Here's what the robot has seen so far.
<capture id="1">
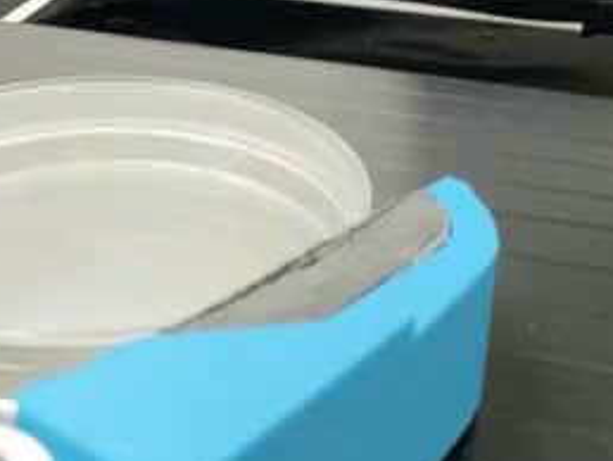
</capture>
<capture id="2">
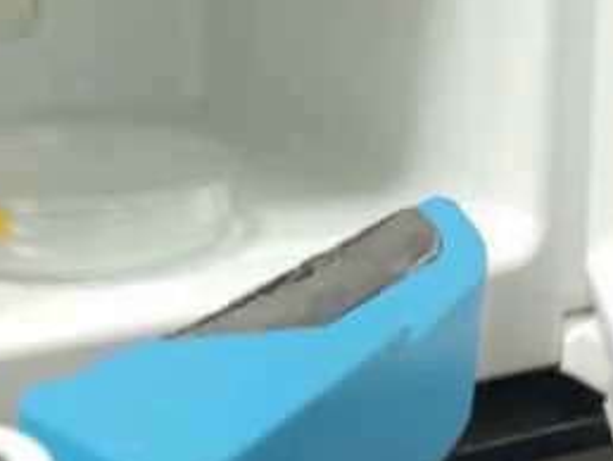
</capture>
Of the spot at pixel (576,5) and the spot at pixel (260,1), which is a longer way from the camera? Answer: the spot at pixel (260,1)
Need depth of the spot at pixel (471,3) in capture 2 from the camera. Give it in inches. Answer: 11.8 in
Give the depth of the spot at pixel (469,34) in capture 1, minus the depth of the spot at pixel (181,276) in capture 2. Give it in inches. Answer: 4.6 in
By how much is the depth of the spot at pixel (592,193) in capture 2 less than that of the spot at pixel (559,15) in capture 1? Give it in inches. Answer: 3.9 in
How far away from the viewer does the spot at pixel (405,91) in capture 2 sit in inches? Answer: 13.4 in
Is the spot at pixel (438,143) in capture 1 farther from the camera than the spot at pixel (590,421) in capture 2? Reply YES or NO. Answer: NO
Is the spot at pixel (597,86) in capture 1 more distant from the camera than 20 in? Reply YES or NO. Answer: NO
